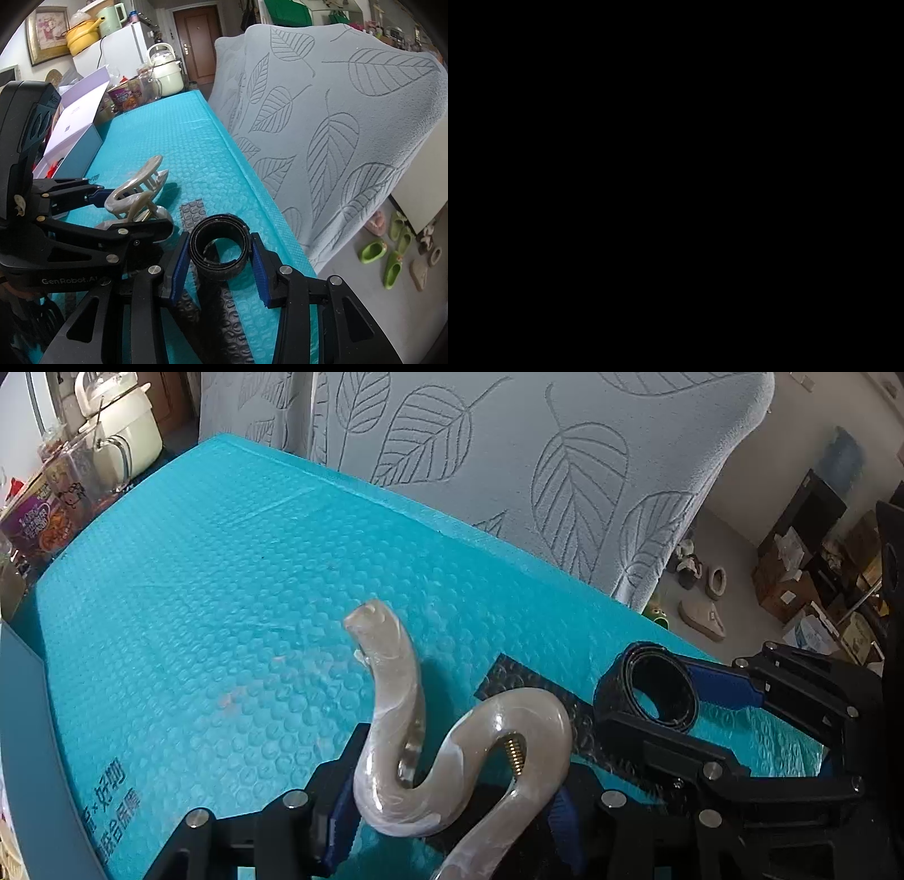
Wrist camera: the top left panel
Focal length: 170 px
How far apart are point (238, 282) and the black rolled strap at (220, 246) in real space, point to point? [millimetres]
Looks like 32 mm.
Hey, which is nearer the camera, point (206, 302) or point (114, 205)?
That's point (206, 302).
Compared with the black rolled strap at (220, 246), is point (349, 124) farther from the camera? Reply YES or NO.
YES
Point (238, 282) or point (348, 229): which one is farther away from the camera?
That would be point (348, 229).
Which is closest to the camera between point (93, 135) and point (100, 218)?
Point (100, 218) sits closer.
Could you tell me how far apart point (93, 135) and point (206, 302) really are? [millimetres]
Close to 392 mm.
